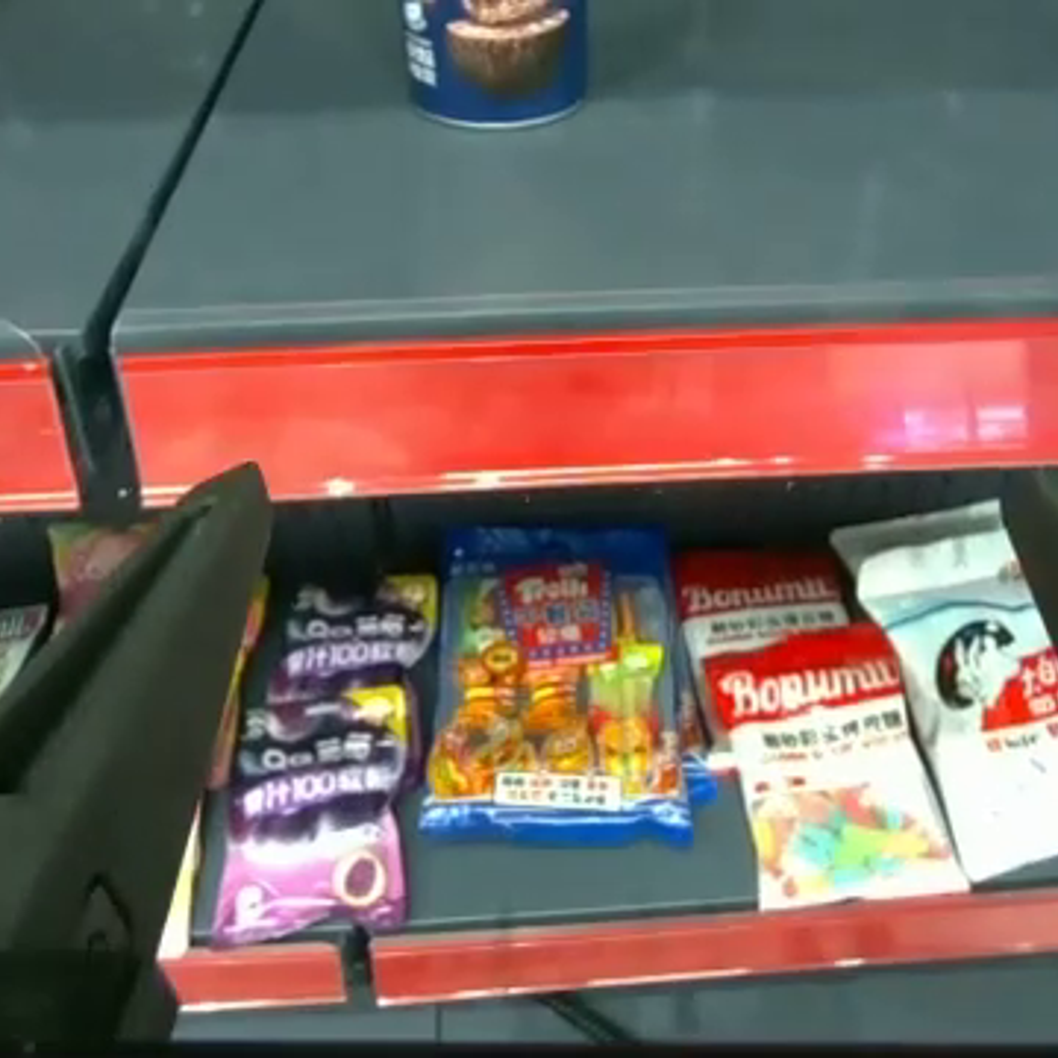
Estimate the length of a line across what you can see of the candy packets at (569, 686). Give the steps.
Real span ≈ 14.6 cm
Edges: (445, 686), (674, 686)
Apparent span = 674 - 445 = 229 px
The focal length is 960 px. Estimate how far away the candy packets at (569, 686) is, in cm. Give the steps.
Depth = focal length · real span / apparent span = 960 · 14.6 / 229 = 61.2 cm
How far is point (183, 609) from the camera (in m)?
0.097
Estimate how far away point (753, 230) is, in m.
0.277
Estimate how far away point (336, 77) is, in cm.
36.2
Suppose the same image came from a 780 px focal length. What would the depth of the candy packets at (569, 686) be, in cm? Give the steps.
Depth = focal length · real span / apparent span = 780 · 14.6 / 229 = 49.7 cm
